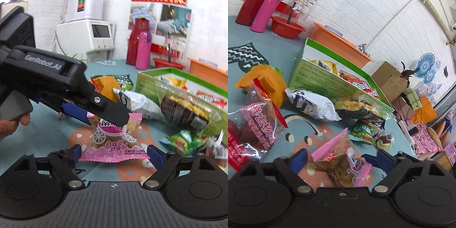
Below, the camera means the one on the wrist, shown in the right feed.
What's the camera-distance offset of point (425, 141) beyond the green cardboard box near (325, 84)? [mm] ~876 mm
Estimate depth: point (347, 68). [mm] ~440 mm
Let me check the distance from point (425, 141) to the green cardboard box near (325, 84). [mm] ~1286 mm
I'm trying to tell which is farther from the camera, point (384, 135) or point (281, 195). Point (384, 135)
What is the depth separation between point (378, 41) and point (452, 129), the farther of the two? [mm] ~1680 mm
